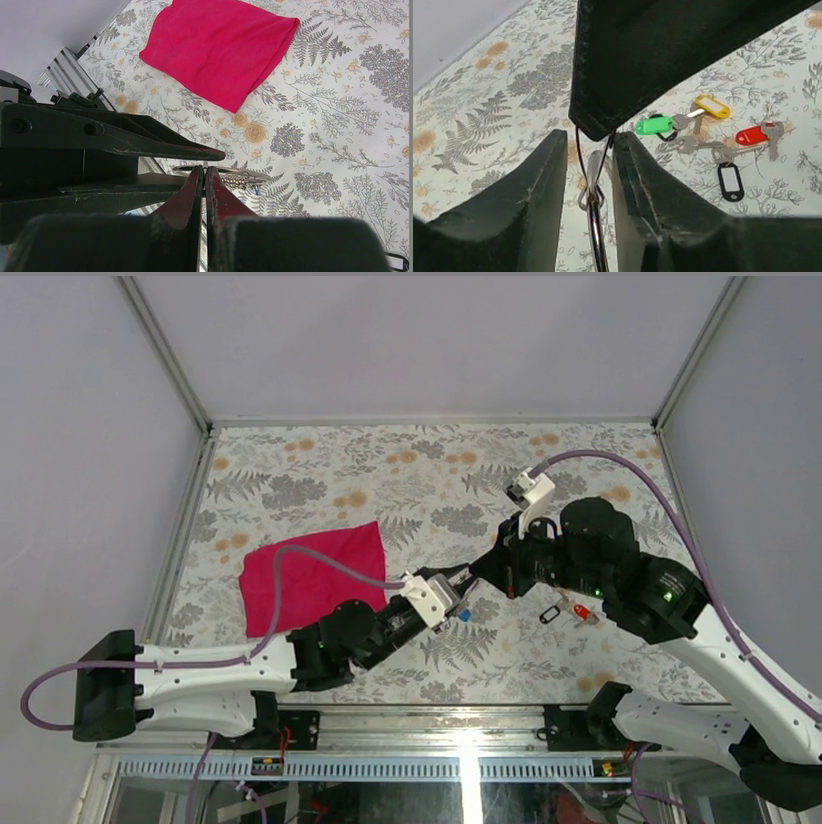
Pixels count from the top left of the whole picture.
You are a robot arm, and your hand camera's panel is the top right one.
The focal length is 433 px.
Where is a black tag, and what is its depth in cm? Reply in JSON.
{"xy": [730, 179], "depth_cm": 45.3}
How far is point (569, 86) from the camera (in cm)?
63.9
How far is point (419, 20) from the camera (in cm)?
73.2
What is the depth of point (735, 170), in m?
0.459
